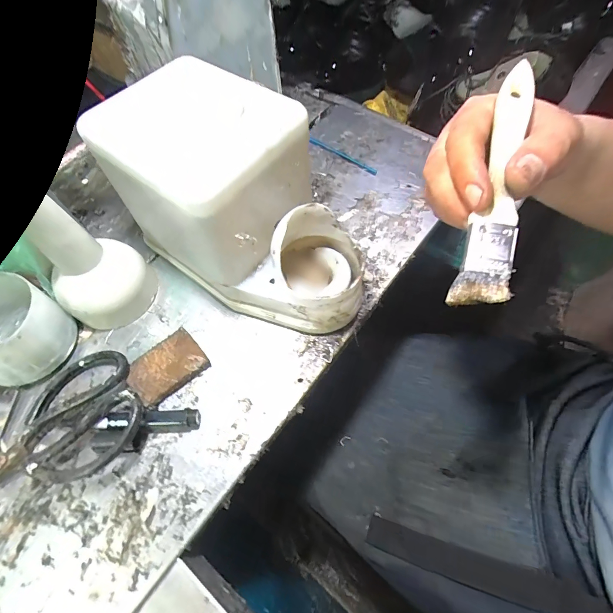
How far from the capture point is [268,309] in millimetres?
343

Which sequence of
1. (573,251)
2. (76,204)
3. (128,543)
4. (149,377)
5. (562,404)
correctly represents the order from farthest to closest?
1. (573,251)
2. (76,204)
3. (562,404)
4. (149,377)
5. (128,543)

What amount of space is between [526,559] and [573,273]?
1140 mm

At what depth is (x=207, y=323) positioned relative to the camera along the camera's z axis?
357 millimetres

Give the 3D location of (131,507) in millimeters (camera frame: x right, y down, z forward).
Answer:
(-145, 166, 278)

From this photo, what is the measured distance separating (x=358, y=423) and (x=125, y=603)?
361mm

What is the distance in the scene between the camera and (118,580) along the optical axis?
25.6 centimetres

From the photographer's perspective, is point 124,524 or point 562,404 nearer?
point 124,524

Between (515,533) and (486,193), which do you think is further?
(515,533)

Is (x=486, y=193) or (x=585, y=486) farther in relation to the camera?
(x=585, y=486)

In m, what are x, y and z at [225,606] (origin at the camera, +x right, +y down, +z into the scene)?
(-0.062, 0.229, 0.257)

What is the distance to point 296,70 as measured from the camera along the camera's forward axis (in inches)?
23.27

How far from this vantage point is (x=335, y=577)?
0.823 meters

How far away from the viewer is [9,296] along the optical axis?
35.3cm

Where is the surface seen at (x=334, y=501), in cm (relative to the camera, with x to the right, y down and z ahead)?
(3.8, 26.5, 45.7)

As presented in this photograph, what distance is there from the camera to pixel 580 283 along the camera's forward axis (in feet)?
3.802

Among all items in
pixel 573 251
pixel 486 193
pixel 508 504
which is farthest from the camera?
pixel 573 251

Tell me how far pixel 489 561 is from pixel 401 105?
0.706 meters

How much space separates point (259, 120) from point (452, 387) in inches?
16.85

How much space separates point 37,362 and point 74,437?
0.081 m

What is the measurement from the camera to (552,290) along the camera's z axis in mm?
1196

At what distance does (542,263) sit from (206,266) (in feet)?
3.978

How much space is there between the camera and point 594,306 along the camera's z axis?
95.1 centimetres
